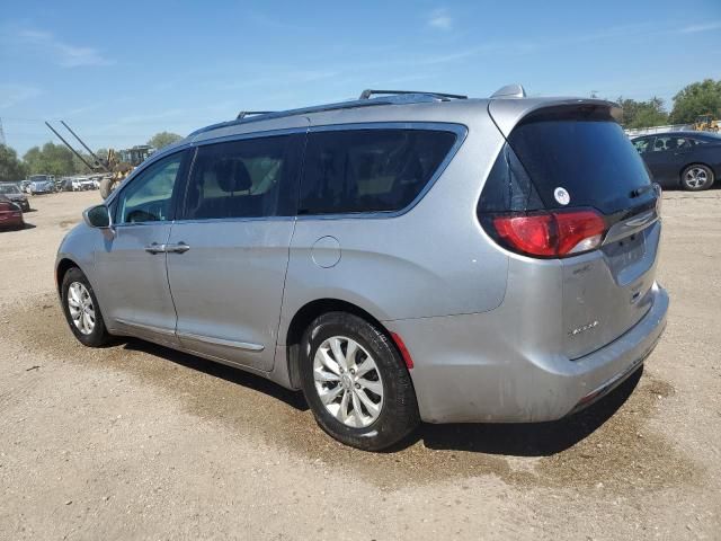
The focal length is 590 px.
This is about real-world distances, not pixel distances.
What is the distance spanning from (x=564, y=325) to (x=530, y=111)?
3.24ft

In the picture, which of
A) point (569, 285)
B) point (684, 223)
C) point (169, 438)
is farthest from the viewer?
point (684, 223)

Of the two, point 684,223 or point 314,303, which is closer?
point 314,303

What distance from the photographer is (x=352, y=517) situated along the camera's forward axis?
2725mm

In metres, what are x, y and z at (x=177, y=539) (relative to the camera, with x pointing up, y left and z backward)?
(-1.21, 0.83, -2.67)

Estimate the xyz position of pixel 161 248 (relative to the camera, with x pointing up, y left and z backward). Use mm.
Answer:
(155, 1402, -4180)

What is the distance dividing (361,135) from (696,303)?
13.3ft

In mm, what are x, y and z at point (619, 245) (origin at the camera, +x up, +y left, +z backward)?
(122, -1245, -2855)

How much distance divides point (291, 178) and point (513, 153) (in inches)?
53.8

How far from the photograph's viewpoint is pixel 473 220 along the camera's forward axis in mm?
2652

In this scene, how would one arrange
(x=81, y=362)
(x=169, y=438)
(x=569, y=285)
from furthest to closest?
(x=81, y=362) → (x=169, y=438) → (x=569, y=285)

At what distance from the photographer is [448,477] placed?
9.83 feet

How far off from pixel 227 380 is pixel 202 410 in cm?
51

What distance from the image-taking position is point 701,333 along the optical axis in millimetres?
4770

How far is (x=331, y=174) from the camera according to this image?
329 cm

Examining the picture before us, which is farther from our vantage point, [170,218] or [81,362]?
[81,362]

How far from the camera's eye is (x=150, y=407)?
13.4ft

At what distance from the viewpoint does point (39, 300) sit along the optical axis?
25.1 ft

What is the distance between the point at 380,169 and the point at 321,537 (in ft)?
5.82

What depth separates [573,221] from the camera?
259cm

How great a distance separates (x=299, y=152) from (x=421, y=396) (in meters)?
1.57

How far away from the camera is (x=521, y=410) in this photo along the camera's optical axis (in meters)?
2.71
